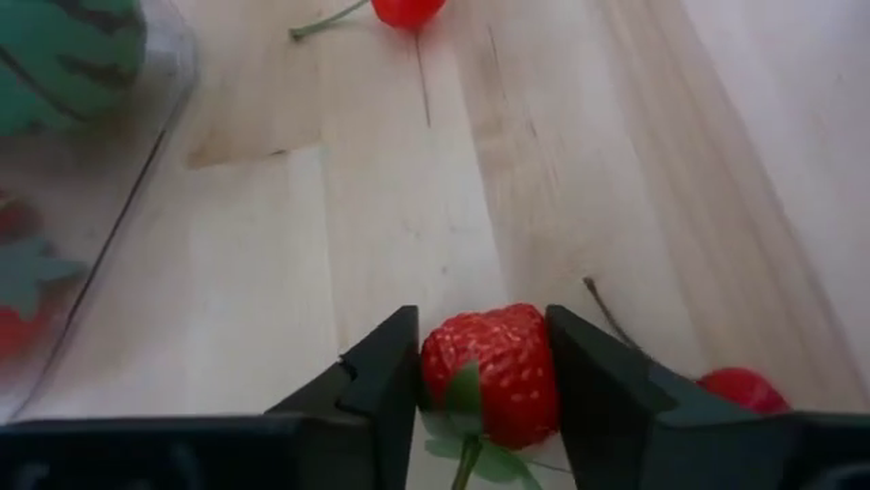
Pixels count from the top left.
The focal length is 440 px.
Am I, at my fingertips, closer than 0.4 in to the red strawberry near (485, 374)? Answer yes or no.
no
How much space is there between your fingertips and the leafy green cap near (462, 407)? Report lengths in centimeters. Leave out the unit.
2.5
